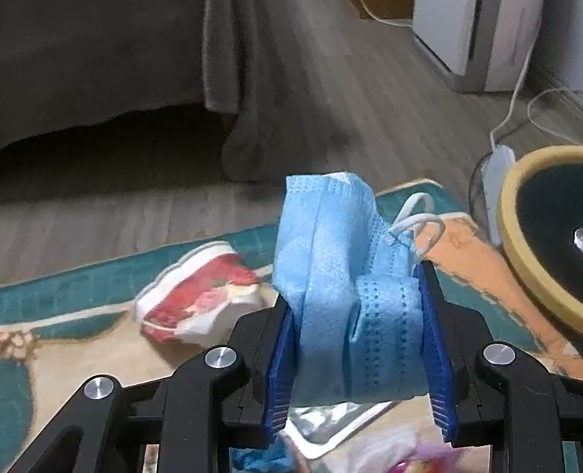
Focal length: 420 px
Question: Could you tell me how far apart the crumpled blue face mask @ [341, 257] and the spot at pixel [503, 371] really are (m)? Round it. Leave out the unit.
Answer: 0.06

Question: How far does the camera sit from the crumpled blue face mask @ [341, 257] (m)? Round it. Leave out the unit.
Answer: 0.12

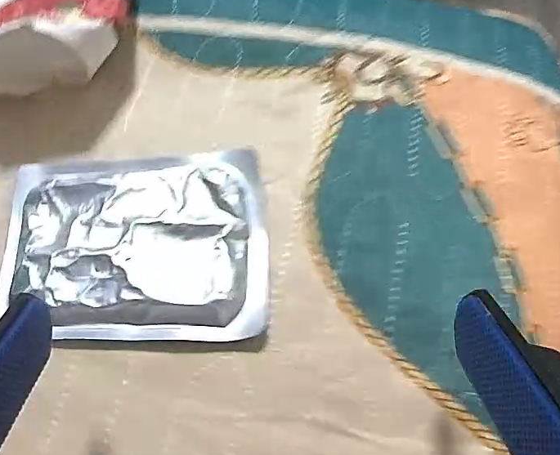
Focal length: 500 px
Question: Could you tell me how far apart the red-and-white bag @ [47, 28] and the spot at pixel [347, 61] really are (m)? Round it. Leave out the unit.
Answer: 0.12

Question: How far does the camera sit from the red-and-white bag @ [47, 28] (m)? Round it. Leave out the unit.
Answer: 0.16

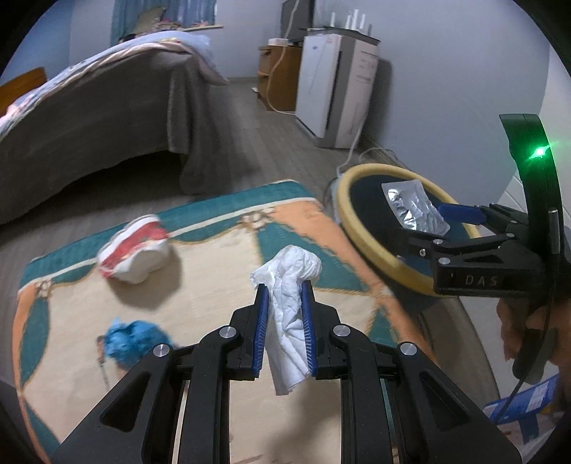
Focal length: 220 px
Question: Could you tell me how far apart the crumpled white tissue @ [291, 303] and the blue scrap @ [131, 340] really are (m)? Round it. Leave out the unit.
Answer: 0.14

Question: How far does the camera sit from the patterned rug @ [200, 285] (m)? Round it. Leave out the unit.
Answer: 0.20

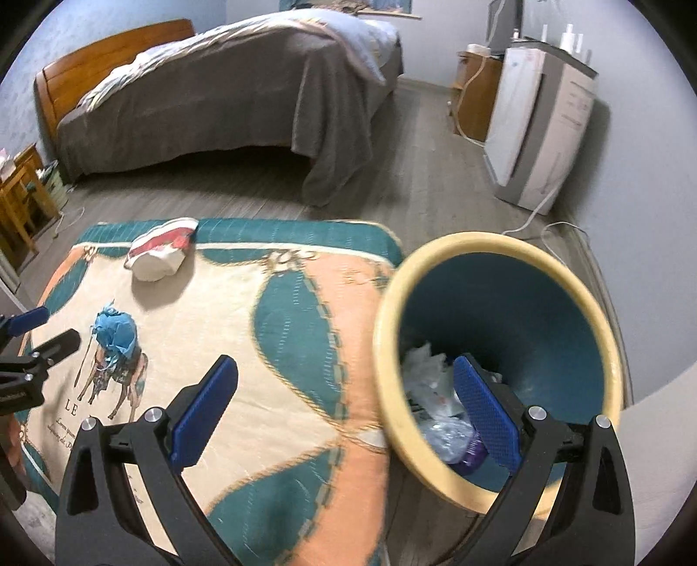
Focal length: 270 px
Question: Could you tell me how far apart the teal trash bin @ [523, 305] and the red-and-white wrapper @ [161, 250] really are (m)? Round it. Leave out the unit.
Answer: 0.40

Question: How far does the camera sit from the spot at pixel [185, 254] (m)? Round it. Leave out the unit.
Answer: 0.24

